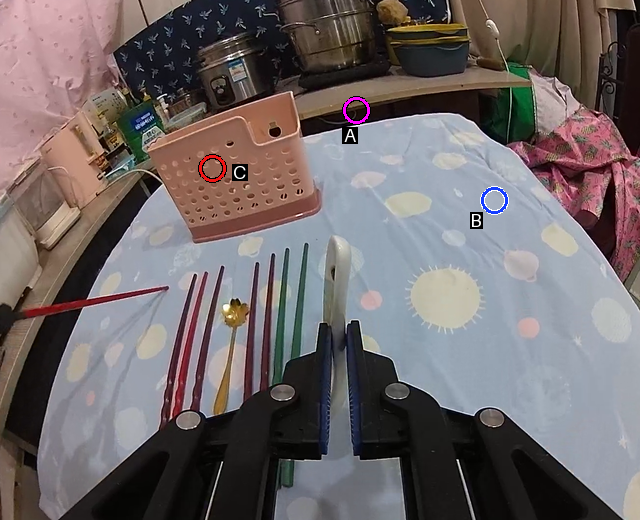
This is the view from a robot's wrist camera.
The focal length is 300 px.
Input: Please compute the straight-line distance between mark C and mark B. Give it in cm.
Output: 32.6 cm
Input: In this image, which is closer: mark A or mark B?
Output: Mark B
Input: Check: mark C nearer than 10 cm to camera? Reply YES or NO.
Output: NO
